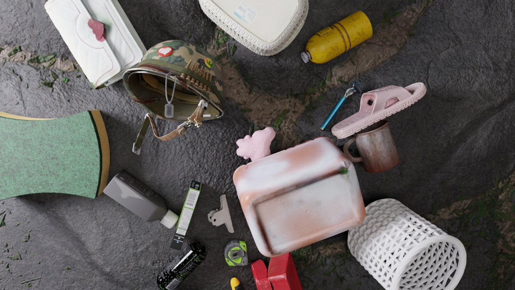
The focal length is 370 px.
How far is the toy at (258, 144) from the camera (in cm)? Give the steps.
Endpoints: (236, 152), (275, 135)
Real size: about 10.1 cm
Size in the image = sqrt((275 - 236)^2 + (152 - 135)^2) = 43 px
Distance from the camera = focal length * real size / size in the image = 370 * 10.1 / 43 = 86.9 cm
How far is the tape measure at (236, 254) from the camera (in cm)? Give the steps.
Endpoints: (236, 239), (236, 266)
Real size: about 6.7 cm
Size in the image = 266 - 239 = 27 px
Distance from the camera = focal length * real size / size in the image = 370 * 6.7 / 27 = 91.8 cm
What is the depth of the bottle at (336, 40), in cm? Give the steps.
Endpoints: (301, 58), (370, 21)
Real size: about 18.2 cm
Size in the image = sqrt((370 - 301)^2 + (58 - 21)^2) = 78 px
Distance from the camera = focal length * real size / size in the image = 370 * 18.2 / 78 = 86.3 cm
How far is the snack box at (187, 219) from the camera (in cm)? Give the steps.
Endpoints: (197, 181), (174, 249)
Real size: about 17.0 cm
Size in the image = sqrt((197 - 174)^2 + (249 - 181)^2) = 72 px
Distance from the camera = focal length * real size / size in the image = 370 * 17.0 / 72 = 87.4 cm
